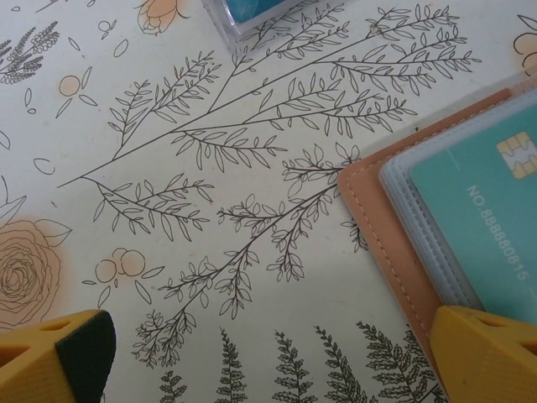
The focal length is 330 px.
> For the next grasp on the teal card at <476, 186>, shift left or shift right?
Right
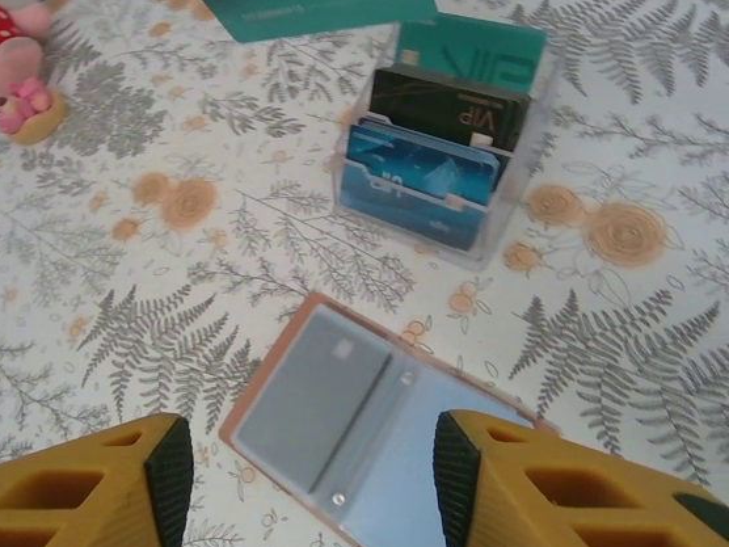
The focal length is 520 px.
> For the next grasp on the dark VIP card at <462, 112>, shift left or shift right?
Right
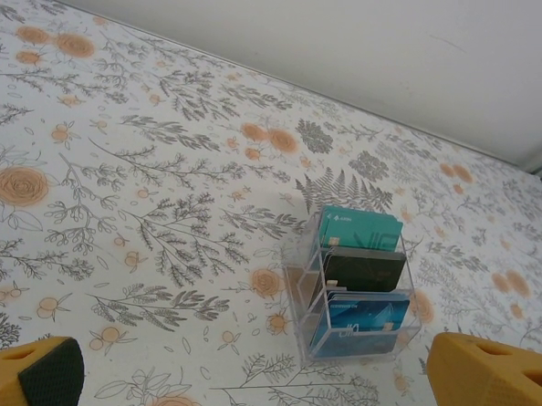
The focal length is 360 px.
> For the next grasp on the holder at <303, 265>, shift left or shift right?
Right
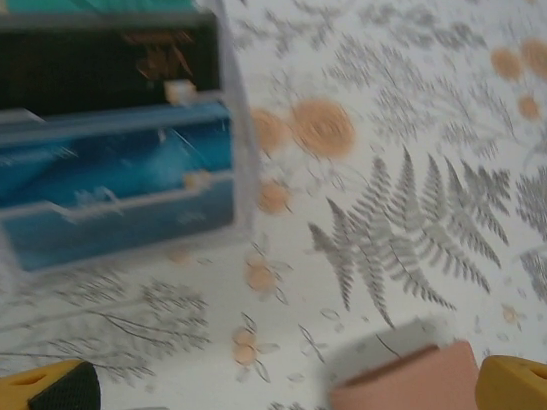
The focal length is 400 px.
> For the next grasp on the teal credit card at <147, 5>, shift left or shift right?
Left
